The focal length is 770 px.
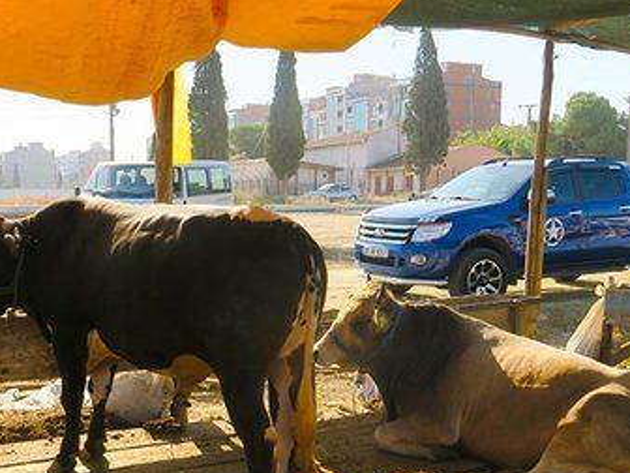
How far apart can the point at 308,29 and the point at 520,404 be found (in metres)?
2.54

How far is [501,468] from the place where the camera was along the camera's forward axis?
4.61 m

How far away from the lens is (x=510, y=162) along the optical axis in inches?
484

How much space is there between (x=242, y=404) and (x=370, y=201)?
52.3m

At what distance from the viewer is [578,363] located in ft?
15.1

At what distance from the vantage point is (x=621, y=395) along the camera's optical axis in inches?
168

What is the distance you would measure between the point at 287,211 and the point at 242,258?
39.9 metres

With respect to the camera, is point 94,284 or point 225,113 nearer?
point 94,284

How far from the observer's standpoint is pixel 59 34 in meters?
2.76

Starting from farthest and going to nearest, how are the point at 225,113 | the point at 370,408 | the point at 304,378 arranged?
the point at 225,113
the point at 370,408
the point at 304,378

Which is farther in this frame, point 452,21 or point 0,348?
point 452,21

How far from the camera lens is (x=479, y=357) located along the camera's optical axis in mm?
4928

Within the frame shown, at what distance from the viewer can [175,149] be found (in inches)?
210

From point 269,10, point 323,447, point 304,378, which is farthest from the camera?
point 323,447

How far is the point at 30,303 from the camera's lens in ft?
14.0

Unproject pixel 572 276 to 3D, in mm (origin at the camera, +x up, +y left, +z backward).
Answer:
(-621, -3818, -12214)

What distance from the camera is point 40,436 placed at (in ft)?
16.0

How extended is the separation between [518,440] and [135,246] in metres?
2.39

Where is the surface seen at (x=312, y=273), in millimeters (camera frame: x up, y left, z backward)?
(-173, 20, -3652)

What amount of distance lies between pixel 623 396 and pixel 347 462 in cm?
154

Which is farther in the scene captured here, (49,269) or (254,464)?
(49,269)

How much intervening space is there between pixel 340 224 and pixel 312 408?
2802 centimetres

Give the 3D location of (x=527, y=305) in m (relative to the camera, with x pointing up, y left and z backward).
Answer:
(-0.56, -1.69, -6.51)
